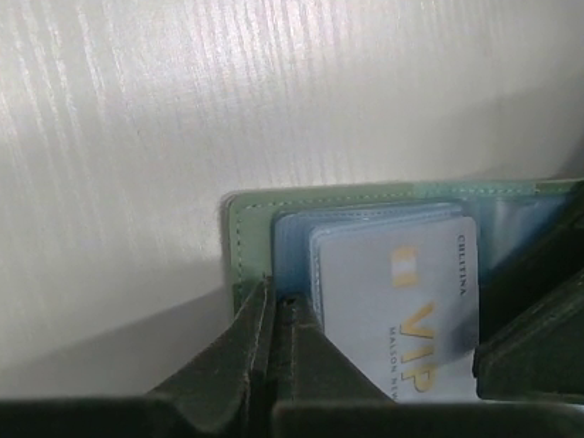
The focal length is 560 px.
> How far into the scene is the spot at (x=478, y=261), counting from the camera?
171 millimeters
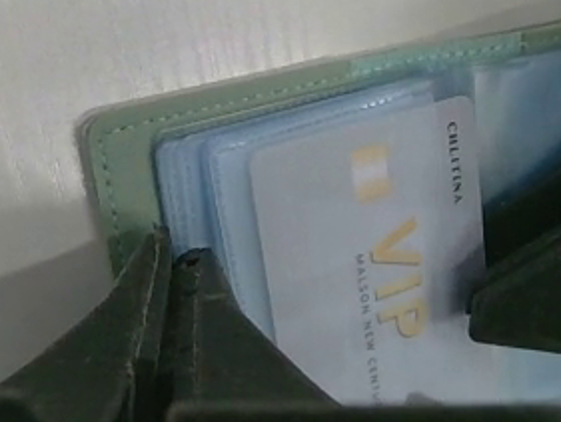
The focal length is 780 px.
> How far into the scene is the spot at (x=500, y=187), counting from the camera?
183 millimeters
